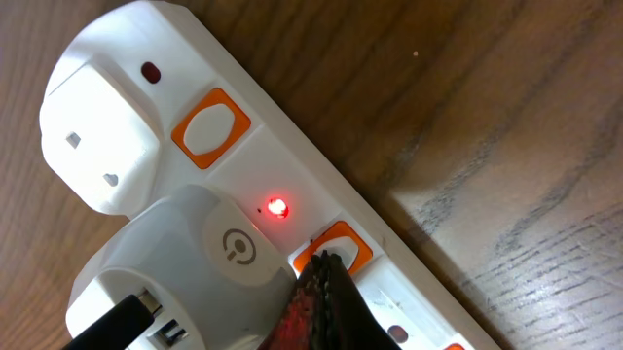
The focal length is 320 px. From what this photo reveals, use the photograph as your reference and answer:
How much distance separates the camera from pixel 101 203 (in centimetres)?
11.1

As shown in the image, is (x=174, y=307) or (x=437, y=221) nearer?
(x=174, y=307)

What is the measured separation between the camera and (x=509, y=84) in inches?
3.44

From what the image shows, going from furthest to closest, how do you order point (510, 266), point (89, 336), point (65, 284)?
point (65, 284), point (510, 266), point (89, 336)

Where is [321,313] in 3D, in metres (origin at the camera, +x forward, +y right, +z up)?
(0.069, 0.003, -0.031)

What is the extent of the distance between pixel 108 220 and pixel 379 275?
140 mm

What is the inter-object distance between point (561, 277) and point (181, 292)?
0.375ft

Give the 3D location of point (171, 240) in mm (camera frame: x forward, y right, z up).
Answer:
(71, -31, -15)

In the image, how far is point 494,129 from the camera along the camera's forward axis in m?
0.092

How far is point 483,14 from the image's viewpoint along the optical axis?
0.275 ft

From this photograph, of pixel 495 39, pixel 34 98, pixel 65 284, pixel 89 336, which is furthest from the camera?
pixel 65 284

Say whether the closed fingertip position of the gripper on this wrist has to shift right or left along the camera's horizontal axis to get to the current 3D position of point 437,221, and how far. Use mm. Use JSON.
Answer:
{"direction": "right", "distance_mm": 44}

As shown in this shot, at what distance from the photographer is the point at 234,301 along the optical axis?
0.230ft

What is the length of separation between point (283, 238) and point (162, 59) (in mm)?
64

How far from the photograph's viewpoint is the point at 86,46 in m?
0.094

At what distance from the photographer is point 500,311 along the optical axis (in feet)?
0.366

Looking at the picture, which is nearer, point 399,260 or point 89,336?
point 89,336

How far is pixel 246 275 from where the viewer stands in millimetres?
72

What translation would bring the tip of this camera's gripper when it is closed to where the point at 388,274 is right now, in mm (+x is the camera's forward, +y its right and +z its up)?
(2, 25, 4)

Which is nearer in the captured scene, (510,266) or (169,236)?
(169,236)

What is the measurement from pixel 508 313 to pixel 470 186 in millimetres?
51

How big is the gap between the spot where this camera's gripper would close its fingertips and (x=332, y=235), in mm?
18

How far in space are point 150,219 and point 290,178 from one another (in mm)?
39

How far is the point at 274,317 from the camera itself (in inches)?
2.93

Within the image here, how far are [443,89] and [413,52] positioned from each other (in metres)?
0.014

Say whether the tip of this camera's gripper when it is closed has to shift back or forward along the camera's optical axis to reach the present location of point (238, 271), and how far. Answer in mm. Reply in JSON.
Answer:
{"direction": "back", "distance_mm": 23}

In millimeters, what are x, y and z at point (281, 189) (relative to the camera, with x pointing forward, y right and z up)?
(95, -8, -5)
